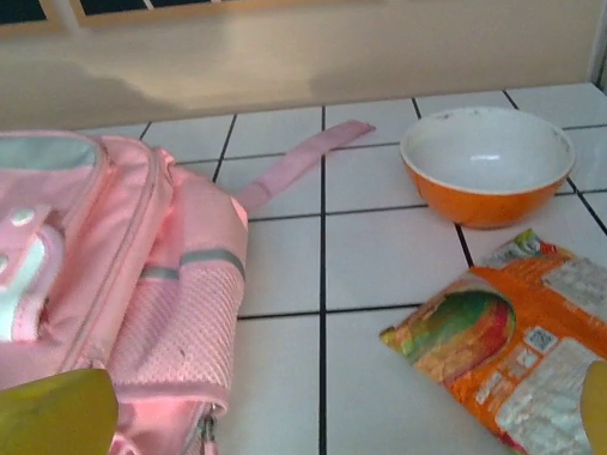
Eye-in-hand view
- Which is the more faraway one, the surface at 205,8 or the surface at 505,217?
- the surface at 205,8
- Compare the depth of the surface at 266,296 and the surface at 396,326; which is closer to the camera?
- the surface at 396,326
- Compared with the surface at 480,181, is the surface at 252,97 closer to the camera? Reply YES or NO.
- NO
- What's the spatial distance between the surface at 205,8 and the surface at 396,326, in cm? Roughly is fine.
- 41 cm
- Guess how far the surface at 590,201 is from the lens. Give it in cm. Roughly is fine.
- 34 cm
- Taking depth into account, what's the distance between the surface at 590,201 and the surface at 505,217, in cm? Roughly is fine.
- 10 cm
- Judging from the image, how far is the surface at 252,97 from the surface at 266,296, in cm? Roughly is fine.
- 32 cm
